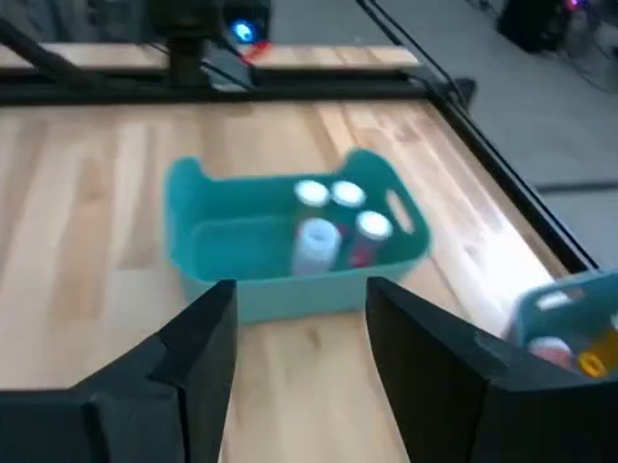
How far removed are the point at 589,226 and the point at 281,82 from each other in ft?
5.417

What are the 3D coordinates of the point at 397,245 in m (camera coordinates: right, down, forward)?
(0.074, 0.011, 0.367)

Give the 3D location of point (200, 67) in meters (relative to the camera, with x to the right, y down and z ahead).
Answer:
(-0.142, -0.214, 0.532)

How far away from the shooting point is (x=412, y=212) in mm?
355

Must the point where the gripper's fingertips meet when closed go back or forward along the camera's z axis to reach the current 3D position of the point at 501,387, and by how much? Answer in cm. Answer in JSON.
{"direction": "back", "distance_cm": 4.8}

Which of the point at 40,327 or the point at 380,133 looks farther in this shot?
the point at 380,133

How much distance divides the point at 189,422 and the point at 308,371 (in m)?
0.268

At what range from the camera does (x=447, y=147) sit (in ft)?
1.826

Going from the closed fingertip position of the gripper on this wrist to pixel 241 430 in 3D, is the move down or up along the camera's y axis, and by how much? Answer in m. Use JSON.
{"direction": "down", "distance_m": 0.117}

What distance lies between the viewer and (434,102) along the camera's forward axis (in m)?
0.630

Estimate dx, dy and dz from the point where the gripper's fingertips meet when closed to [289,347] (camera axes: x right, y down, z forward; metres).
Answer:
(-0.017, 0.073, 0.219)

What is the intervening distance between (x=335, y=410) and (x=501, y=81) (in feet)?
9.066

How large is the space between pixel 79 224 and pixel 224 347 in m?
0.362

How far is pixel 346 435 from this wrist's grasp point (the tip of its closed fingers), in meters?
0.220

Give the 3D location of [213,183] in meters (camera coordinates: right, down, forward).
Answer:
(-0.088, -0.044, 0.378)

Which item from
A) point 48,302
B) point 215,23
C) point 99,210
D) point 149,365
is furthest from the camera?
point 215,23

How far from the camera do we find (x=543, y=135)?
221.5cm

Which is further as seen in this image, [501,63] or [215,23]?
[501,63]

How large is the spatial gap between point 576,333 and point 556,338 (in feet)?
0.087

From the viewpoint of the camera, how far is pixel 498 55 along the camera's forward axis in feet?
9.402

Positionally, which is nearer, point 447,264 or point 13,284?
point 13,284

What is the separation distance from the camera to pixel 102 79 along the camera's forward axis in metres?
0.524

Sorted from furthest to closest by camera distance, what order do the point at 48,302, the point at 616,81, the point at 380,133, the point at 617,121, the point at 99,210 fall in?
the point at 616,81 → the point at 617,121 → the point at 380,133 → the point at 99,210 → the point at 48,302

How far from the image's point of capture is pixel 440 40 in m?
2.958

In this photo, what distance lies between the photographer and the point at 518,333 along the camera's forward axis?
297 millimetres

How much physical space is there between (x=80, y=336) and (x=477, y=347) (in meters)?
0.317

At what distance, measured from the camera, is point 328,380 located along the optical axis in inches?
12.43
